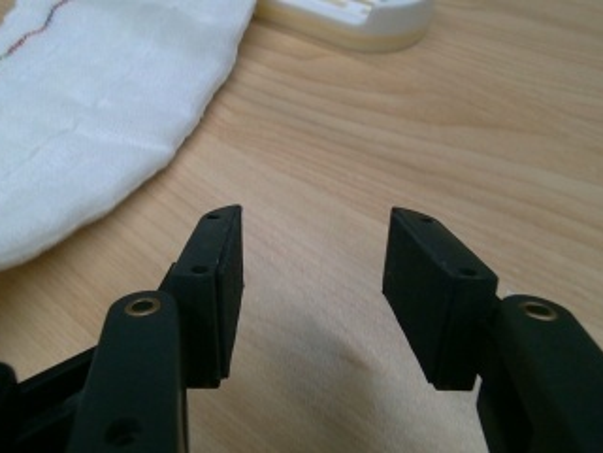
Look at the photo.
[request] depth check: the spot at x=357, y=212 vs the spot at x=374, y=27, which is farther
Reply in plain English.
[reply] Comparing the spot at x=374, y=27 and the spot at x=357, y=212, the more distant object is the spot at x=374, y=27.
[request] The cloth @ x=25, y=133 to the spot at x=374, y=27, how far? Reply in plain English.
[reply] Measured in 3D, the distance from the cloth @ x=25, y=133 to the spot at x=374, y=27 is 171 mm.
[request] Estimate how far the spot at x=357, y=212 lies from the spot at x=338, y=382 in the physical scene. Reply in plain English.
[reply] Measured in 3D, the distance from the spot at x=338, y=382 to the spot at x=357, y=212 is 64 mm.
